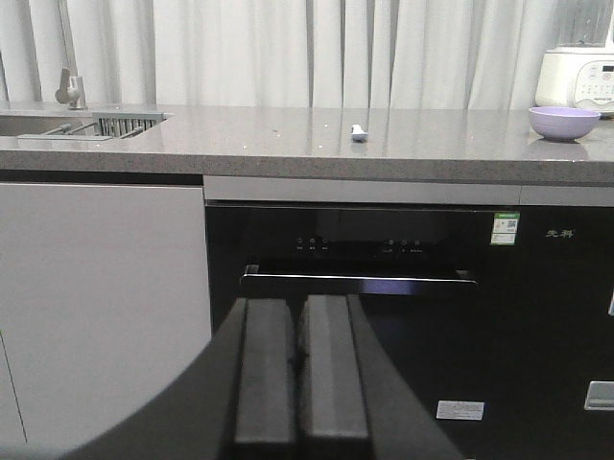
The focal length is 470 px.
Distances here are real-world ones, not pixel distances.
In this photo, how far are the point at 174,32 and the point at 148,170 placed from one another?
0.721 metres

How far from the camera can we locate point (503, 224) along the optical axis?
89.8cm

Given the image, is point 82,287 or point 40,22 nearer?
point 82,287

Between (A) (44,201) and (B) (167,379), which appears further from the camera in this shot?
(B) (167,379)

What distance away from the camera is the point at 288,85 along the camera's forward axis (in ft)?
4.830

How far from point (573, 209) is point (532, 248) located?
0.330 ft

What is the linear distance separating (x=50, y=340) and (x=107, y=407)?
0.204m

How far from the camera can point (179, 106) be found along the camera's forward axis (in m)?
1.472

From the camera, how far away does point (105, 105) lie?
1.444 m

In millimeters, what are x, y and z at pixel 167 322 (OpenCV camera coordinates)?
(-268, 232, 1003)

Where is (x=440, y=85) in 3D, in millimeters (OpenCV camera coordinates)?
(441, -383, 1441)

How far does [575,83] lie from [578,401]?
2.545 ft

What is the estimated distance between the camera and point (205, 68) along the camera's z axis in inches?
58.43

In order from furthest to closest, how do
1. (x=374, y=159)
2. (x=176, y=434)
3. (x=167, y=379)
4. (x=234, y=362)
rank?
1. (x=167, y=379)
2. (x=374, y=159)
3. (x=234, y=362)
4. (x=176, y=434)

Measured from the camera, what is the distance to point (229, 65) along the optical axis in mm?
1472

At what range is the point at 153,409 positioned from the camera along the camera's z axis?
72mm

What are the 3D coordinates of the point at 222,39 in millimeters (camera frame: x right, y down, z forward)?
(-222, -527, 1454)

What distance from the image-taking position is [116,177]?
2.989 ft

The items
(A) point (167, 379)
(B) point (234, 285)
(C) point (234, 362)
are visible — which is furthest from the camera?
(A) point (167, 379)

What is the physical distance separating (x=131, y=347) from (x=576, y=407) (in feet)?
3.181

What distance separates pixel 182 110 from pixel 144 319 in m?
0.648

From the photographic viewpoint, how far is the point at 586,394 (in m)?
1.027
